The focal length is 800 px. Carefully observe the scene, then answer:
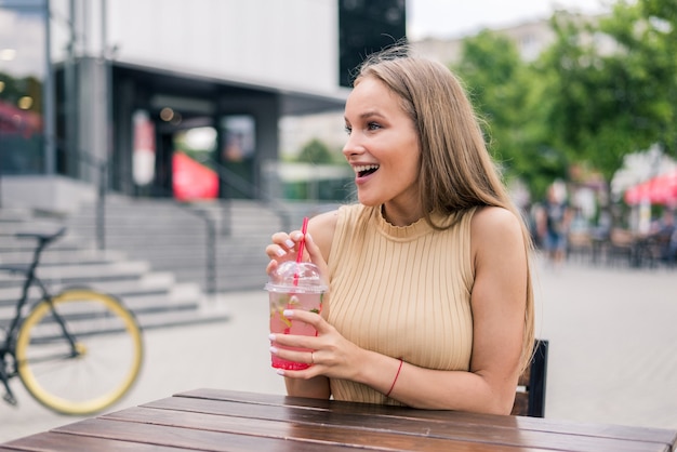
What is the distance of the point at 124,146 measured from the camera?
1978 cm

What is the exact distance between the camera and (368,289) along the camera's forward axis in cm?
215

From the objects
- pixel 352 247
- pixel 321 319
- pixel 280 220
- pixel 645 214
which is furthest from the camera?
pixel 645 214

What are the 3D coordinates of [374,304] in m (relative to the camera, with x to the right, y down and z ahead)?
(0.10, 0.21, 2.10)

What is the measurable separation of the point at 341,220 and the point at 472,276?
45 centimetres

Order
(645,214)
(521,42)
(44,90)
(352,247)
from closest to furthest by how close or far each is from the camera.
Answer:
(352,247), (44,90), (645,214), (521,42)

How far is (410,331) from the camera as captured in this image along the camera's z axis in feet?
6.63

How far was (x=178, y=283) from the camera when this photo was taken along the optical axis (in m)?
12.1

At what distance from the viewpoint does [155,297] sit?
9.80 meters

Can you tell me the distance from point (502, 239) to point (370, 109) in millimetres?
475

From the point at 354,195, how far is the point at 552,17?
24.2 m

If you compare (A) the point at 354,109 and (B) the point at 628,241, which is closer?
(A) the point at 354,109

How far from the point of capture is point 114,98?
19.3m

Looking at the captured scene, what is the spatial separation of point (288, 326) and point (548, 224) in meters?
18.2

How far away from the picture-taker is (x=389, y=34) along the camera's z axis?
3.35 metres

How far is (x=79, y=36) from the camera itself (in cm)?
1505

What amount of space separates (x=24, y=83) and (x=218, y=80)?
692cm

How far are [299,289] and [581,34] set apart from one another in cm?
2434

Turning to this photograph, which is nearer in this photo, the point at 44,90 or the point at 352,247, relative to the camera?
the point at 352,247

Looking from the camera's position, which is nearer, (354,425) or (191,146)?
(354,425)

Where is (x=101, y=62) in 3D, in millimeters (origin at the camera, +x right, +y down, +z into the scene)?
(-4493, -3101, 15109)

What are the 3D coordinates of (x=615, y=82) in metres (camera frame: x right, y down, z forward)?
(7.71, -3.98, 22.19)

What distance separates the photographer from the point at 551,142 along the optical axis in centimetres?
2888
